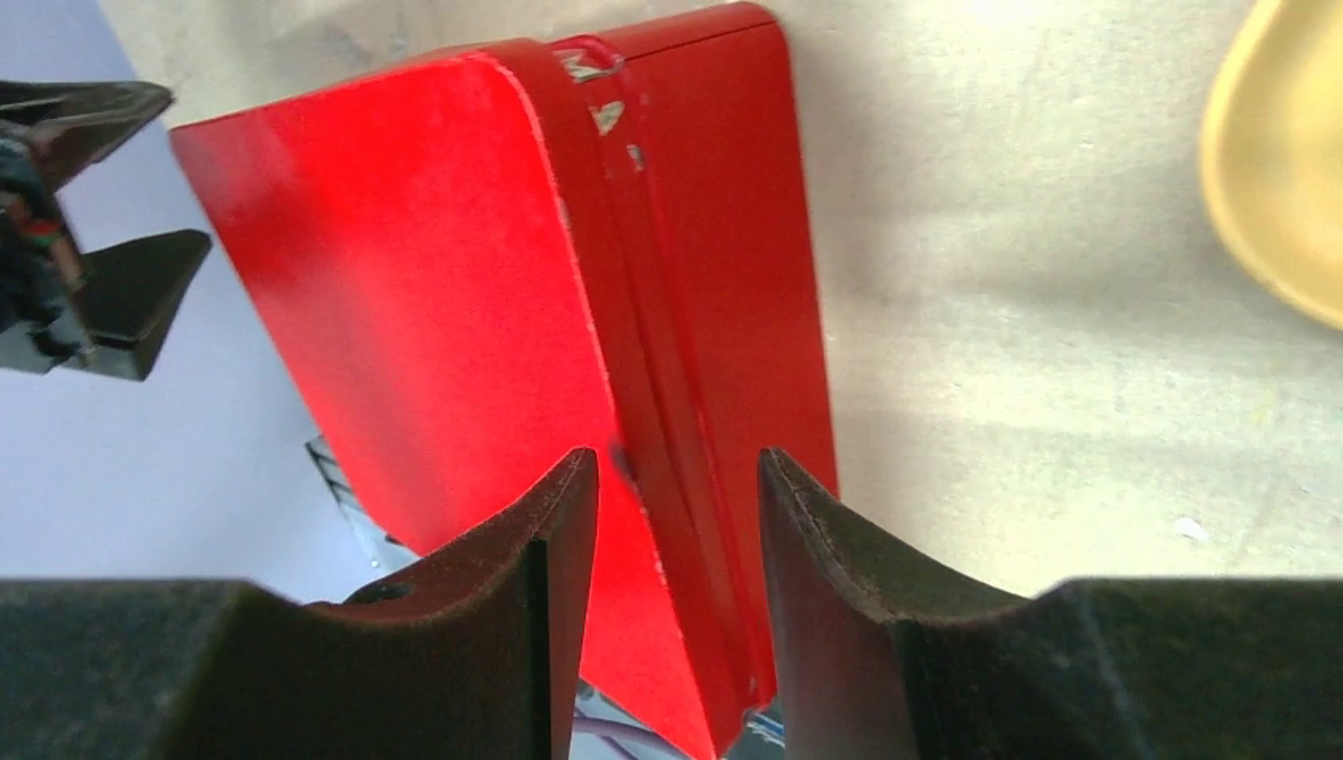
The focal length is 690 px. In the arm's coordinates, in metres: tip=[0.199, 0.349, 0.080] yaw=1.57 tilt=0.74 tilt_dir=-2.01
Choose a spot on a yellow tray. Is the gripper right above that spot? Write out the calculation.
Yellow tray: at (1270, 159)
Where the gripper would land: (749, 405)
Error right in the picture ≈ 0.076 m
Error up in the picture ≈ 0.065 m
Picture right, in the arm's axes = (cos(yaw), sin(yaw)) = (cos(1.57), sin(1.57)) = (0.001, 1.000)
Picture up, in the arm's axes = (-sin(yaw), cos(yaw)) = (-1.000, 0.001)
Move = error right × picture right + error up × picture up = 0.076 × (0.001, 1.000) + 0.065 × (-1.000, 0.001) = (-0.065, 0.076) m
Goal = tip + move = (0.199, 0.349) + (-0.065, 0.076) = (0.134, 0.425) m
Distance to move = √((-0.065)² + 0.076²) = 0.100 m
Lined up (within 0.02 m)? 0.100 ≥ 0.02, so no
